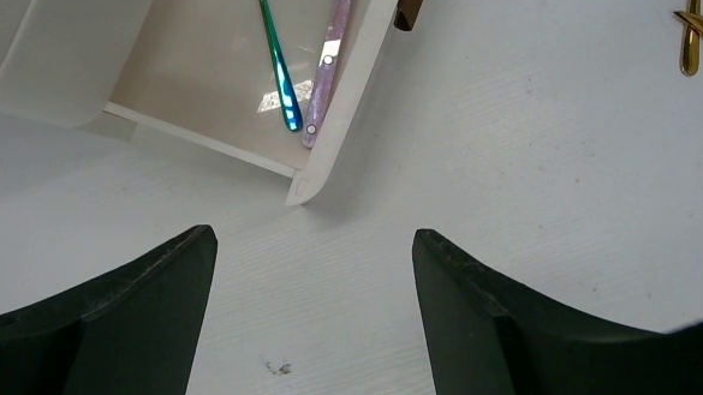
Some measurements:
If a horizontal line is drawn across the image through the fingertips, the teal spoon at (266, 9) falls above it.
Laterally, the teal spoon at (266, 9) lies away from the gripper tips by 4 cm left.
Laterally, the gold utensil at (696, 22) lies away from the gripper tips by 25 cm right.
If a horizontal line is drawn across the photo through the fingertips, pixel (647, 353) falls below it.
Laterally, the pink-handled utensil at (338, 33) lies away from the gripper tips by 1 cm right.
